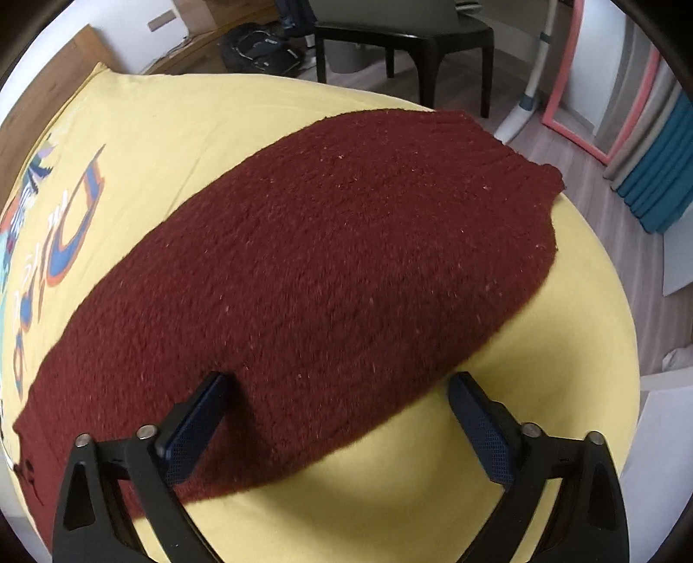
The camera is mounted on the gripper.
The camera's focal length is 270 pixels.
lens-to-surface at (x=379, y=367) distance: 101 mm
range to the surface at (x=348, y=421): 97 mm
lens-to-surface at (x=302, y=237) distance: 119 mm
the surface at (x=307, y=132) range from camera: 142 mm
